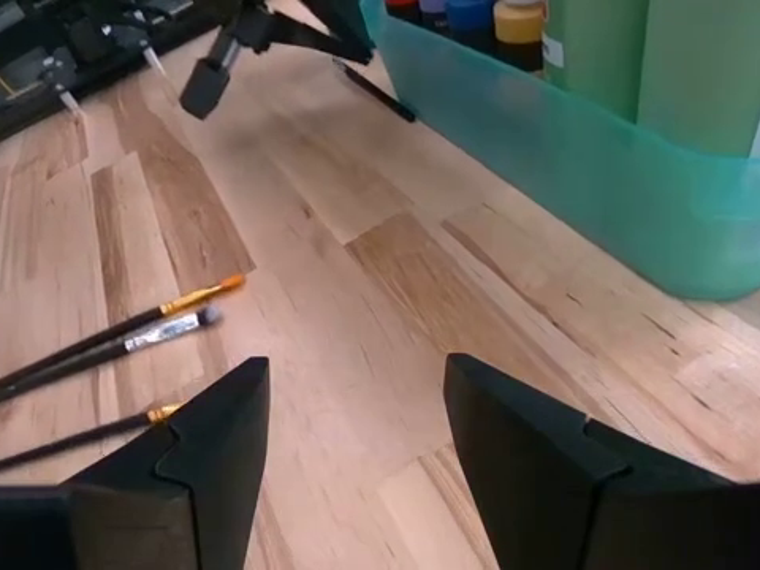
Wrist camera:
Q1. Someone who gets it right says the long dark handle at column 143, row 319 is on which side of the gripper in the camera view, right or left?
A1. left

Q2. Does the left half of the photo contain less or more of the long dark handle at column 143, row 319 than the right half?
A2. more

